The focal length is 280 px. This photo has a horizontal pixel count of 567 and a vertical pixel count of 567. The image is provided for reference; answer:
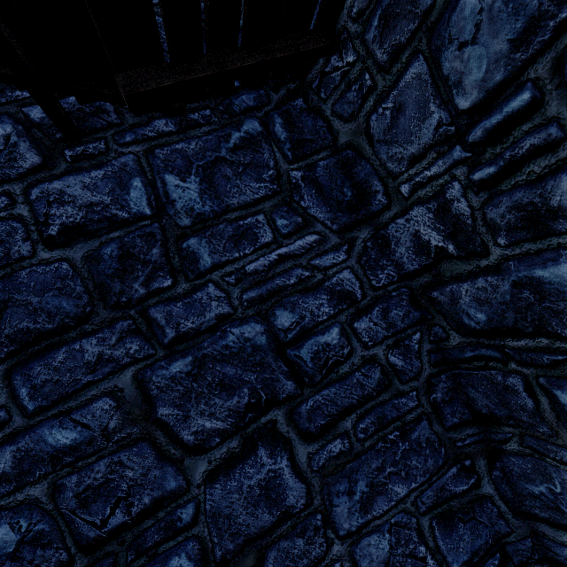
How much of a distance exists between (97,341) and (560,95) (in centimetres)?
314

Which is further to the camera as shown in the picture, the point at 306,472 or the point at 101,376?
the point at 306,472

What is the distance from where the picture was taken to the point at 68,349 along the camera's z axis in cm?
213

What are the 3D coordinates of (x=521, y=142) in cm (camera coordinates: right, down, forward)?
(128, -76, 152)

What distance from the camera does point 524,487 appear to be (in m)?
2.53

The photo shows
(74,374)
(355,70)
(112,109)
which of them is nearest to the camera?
(74,374)

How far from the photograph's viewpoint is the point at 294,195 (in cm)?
271

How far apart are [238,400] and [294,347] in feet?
2.07

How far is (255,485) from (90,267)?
217cm

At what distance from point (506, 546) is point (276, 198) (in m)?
3.88

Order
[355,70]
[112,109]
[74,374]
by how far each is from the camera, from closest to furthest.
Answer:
[74,374] < [355,70] < [112,109]

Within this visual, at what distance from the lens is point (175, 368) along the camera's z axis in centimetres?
227

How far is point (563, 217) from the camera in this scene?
1.50m

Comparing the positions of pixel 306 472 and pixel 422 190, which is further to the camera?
pixel 306 472

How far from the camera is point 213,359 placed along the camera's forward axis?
2340 mm

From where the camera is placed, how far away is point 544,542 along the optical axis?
257cm

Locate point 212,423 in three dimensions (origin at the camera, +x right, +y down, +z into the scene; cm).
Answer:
(-57, 112, 227)

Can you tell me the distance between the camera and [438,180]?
2.05 meters

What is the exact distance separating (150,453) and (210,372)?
71 centimetres

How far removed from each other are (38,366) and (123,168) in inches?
65.9

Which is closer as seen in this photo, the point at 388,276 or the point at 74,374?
the point at 74,374

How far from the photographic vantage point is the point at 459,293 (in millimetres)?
2332

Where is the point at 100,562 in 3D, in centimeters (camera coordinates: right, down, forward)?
(-128, 195, 198)
